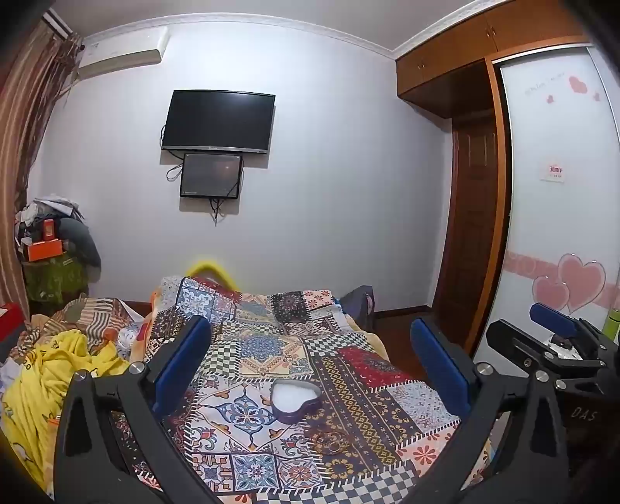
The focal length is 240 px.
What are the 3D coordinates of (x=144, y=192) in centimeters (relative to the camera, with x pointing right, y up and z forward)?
(-114.6, 39.9, 131.8)

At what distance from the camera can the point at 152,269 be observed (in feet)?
4.686

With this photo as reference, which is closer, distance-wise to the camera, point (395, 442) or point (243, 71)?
point (395, 442)

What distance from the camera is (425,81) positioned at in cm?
136.0

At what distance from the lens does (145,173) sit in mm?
1294

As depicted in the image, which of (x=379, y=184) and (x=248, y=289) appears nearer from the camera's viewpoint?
(x=248, y=289)

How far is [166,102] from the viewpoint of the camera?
122.4 centimetres

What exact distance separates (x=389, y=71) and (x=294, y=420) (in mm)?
2478

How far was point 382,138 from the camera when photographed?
1762 mm

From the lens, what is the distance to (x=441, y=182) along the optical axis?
203.6 cm

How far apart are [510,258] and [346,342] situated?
3.246 feet

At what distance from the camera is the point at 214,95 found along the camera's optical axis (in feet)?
4.154

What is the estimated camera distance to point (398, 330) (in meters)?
1.902

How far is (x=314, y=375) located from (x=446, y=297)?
200.1 cm

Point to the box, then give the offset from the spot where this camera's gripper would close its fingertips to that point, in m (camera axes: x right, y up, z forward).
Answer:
(297, 399), offset (-0.026, -0.249, 0.257)

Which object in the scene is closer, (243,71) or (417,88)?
(243,71)

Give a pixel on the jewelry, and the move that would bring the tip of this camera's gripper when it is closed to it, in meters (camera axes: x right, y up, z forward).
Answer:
(329,440), offset (0.032, -0.284, 0.174)

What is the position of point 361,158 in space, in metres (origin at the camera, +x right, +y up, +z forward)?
(0.394, 0.717, 1.743)

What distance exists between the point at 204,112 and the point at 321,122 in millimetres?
849
